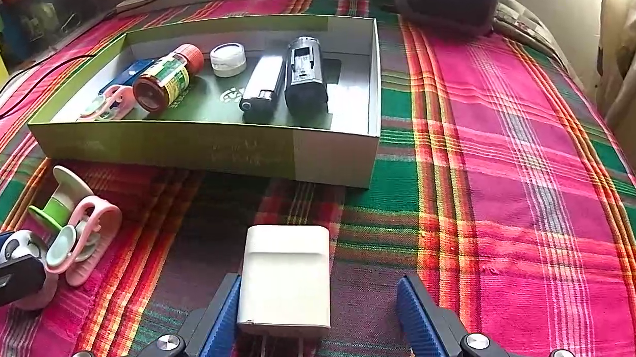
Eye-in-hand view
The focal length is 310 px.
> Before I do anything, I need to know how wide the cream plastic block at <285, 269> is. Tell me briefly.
It measures about 1.2 inches.
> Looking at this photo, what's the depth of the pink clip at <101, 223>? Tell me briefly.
5.1 inches.
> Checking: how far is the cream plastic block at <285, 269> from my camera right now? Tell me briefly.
Maybe 4.3 inches.
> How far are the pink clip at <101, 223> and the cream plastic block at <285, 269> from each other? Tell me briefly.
My estimate is 3.9 inches.
